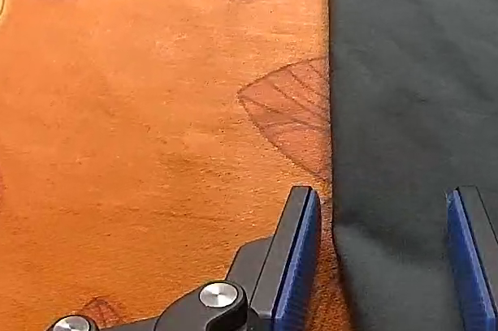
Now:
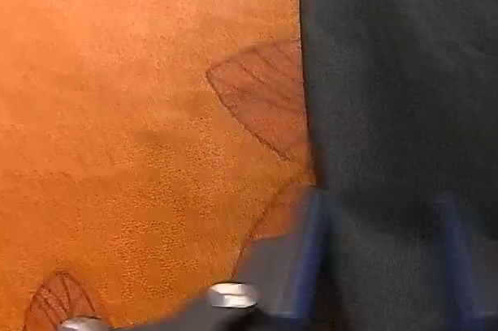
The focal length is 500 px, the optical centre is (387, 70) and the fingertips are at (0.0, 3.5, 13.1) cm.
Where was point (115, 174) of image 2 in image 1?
[146, 201]
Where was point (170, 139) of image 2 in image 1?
[201, 163]
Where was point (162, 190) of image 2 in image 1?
[194, 216]
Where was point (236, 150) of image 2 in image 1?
[268, 173]
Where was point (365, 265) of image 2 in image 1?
[393, 280]
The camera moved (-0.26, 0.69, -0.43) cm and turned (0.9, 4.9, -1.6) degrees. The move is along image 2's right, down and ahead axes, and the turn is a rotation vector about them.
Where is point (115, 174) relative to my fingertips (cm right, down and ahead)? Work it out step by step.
Match in image 1: (146, 201)
Lens distortion: large, but it mostly cancels out here
Without the rotation = (146, 201) rotated by (-0.9, -4.9, 1.6) degrees = (86, 208)
Disparity in y = 208 - 174 = 34 px
Pixels from centre = 208 - 70 = 138 px
Depth = (focal length * move down - pixels from centre * move ahead) / disparity = (500 * 0.69 - 138 * (-0.43)) / 34 = (345 - (-59.34)) / 34 = 404.34 / 34 = 11.9 cm
Right of the camera ~ -7.3 cm
Down from the camera ~ 2.8 cm
From the fingertips = (right, down, depth) - fingertips = (-7.3, 2.8, 11.9) - (0.0, 3.5, 13.1) = (-7.3, -0.7, -1.2) cm
Between the fingers? no
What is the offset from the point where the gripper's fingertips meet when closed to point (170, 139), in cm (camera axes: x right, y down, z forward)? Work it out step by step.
Match in image 1: (201, 163)
Lens distortion: large, but it mostly cancels out here
Without the rotation = (201, 163) rotated by (-0.9, -4.9, 1.6) degrees = (147, 169)
Disparity in y = 169 - 139 = 30 px
Pixels from centre = 169 - 70 = 99 px
Depth = (focal length * move down - pixels from centre * move ahead) / disparity = (500 * 0.69 - 99 * (-0.43)) / 30 = (345 - (-42.57)) / 30 = 387.57 / 30 = 12.9 cm
Right of the camera ~ -6.0 cm
Down from the camera ~ 1.9 cm
From the fingertips = (right, down, depth) - fingertips = (-6.0, 1.9, 12.9) - (0.0, 3.5, 13.1) = (-6.0, -1.6, -0.2) cm
Between the fingers? no
